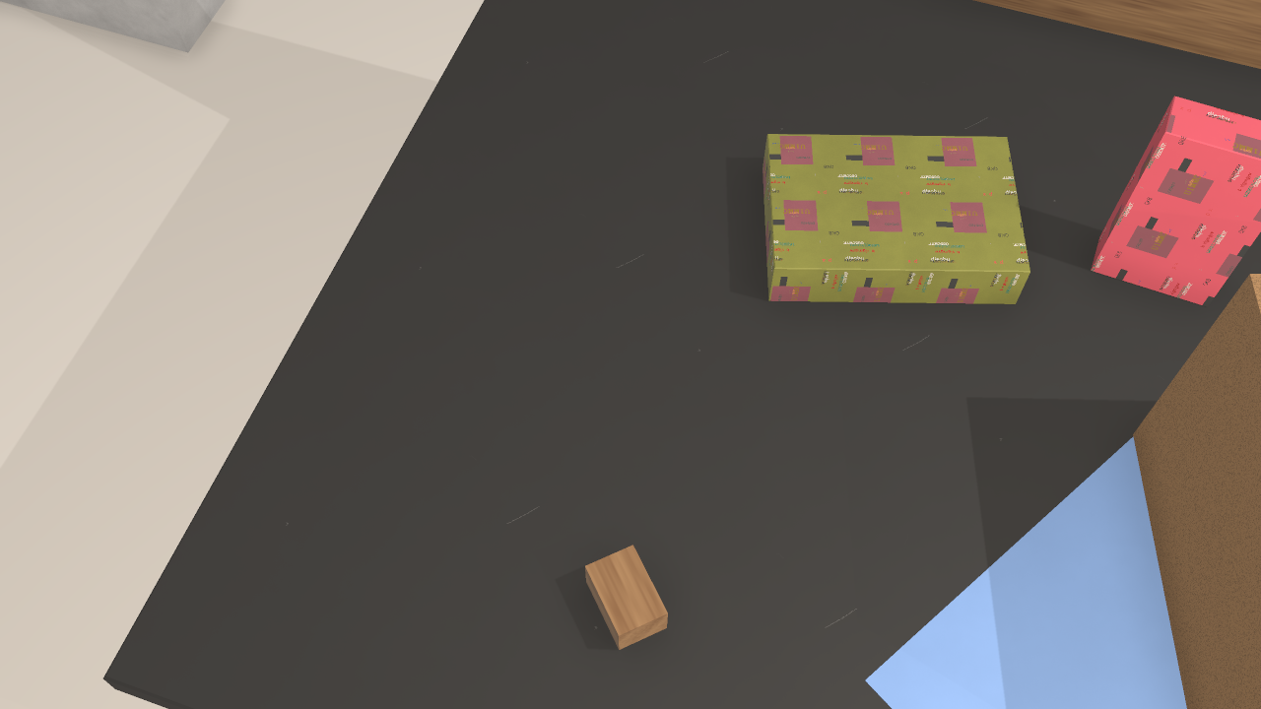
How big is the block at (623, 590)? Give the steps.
Real size ≈ 6.2 cm
Edges: (607, 556), (646, 637)
Size in the image = √((646 - 607)² + (637 - 556)²) = 90 px
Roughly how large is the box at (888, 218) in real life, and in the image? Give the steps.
Real size ≈ 20.7 cm
Edges: (765, 217), (1021, 220)
Size in the image = √((1021 - 765)² + (220 - 217)²) = 256 px
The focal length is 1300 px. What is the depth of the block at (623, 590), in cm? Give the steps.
Distance from the camera = focal length × real size / size in the image = 1300 × 6.2 / 90 = 89.6 cm
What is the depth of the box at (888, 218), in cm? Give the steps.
Distance from the camera = focal length × real size / size in the image = 1300 × 20.7 / 256 = 105.1 cm
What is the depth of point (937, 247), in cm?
103.4
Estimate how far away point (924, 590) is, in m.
0.938
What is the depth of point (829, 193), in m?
1.061
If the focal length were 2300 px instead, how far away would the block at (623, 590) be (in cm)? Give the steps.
Distance from the camera = focal length × real size / size in the image = 2300 × 6.2 / 90 = 158.4 cm
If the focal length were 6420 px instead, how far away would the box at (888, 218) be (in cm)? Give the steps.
Distance from the camera = focal length × real size / size in the image = 6420 × 20.7 / 256 = 519.1 cm
